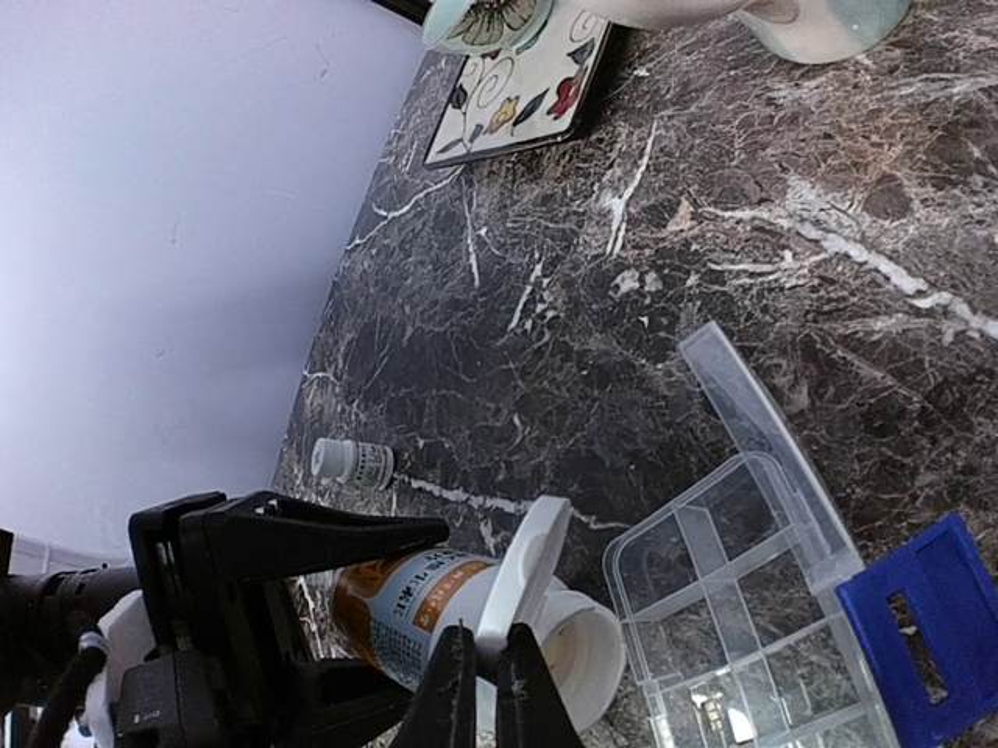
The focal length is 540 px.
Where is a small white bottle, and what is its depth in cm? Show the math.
Pixel: (359, 463)
Edge pixels: (312, 456), (393, 470)
Size in the image = √((393 − 312)² + (470 − 456)²) = 82 px
True size ≈ 5.4 cm
Distance from the camera = focal length × true size / size in the image = 540 × 5.4 / 82 = 35.6 cm
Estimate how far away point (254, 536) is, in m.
0.14
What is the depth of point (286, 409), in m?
0.68
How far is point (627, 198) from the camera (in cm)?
22.6
